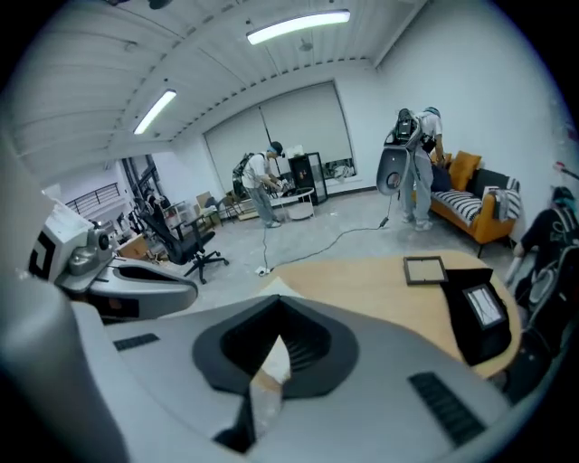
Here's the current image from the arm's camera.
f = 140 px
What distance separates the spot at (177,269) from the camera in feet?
6.0
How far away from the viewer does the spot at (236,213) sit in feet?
11.3
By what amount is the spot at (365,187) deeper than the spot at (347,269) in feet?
7.7
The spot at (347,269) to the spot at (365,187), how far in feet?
10.1
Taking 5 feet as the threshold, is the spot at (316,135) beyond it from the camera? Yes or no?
Yes
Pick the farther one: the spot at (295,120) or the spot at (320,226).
spot at (295,120)
